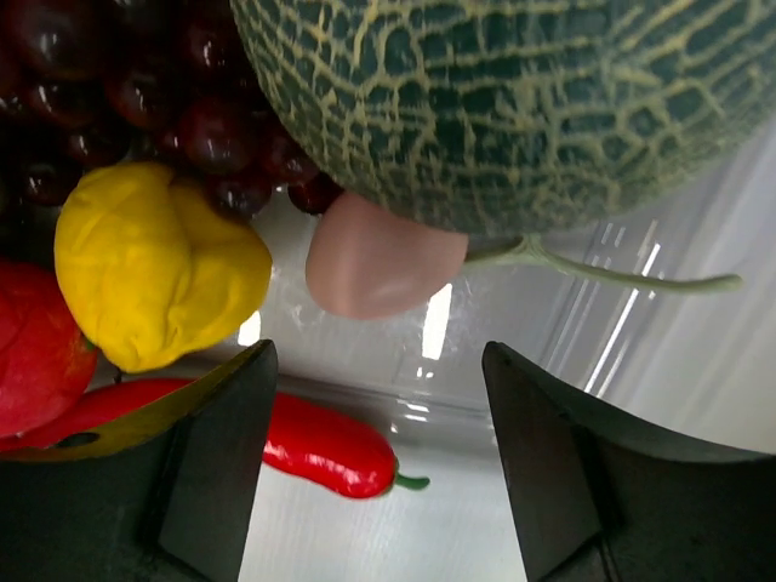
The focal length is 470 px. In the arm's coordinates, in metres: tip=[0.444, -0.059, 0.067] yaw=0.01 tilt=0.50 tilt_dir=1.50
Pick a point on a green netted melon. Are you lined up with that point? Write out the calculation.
Green netted melon: at (502, 118)
Going straight down, the gripper lands at: (379, 296)
Error right in the picture: about 0.013 m
Error up in the picture: about 0.071 m
Picture right, in the arm's axes = (cos(yaw), sin(yaw)) = (cos(0.01), sin(0.01)) = (1.000, 0.010)
Picture up, in the arm's axes = (-sin(yaw), cos(yaw)) = (-0.010, 1.000)
Move = error right * picture right + error up * picture up = 0.013 * (1.000, 0.010) + 0.071 * (-0.010, 1.000) = (0.012, 0.071) m
New position = tip + move = (0.444, -0.059) + (0.012, 0.071) = (0.456, 0.012) m
Length of the move = sqrt(0.012^2 + 0.071^2) = 0.072 m
Lined up (within 0.02 m)? 0.072 >= 0.02, so no
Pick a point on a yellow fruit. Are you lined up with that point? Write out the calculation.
Yellow fruit: at (160, 278)
Going straight down, the gripper lands at: (379, 296)
Error right in the picture: about -0.063 m
Error up in the picture: about 0.029 m
Picture right, in the arm's axes = (cos(yaw), sin(yaw)) = (cos(0.01), sin(0.01)) = (1.000, 0.010)
Picture up, in the arm's axes = (-sin(yaw), cos(yaw)) = (-0.010, 1.000)
Move = error right * picture right + error up * picture up = -0.063 * (1.000, 0.010) + 0.029 * (-0.010, 1.000) = (-0.063, 0.028) m
New position = tip + move = (0.444, -0.059) + (-0.063, 0.028) = (0.381, -0.031) m
Length of the move = sqrt((-0.063)^2 + 0.028^2) = 0.069 m
Lined up (within 0.02 m)? 0.069 >= 0.02, so no
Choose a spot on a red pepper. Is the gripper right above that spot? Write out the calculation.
Red pepper: at (319, 445)
Going straight down, the gripper lands at: (379, 296)
Error right in the picture: about -0.026 m
Error up in the picture: about -0.055 m
Picture right, in the arm's axes = (cos(yaw), sin(yaw)) = (cos(0.01), sin(0.01)) = (1.000, 0.010)
Picture up, in the arm's axes = (-sin(yaw), cos(yaw)) = (-0.010, 1.000)
Move = error right * picture right + error up * picture up = -0.026 * (1.000, 0.010) + (-0.055) * (-0.010, 1.000) = (-0.025, -0.055) m
New position = tip + move = (0.444, -0.059) + (-0.025, -0.055) = (0.419, -0.114) m
Length of the move = sqrt((-0.025)^2 + (-0.055)^2) = 0.060 m
Lined up (within 0.02 m)? 0.060 >= 0.02, so no
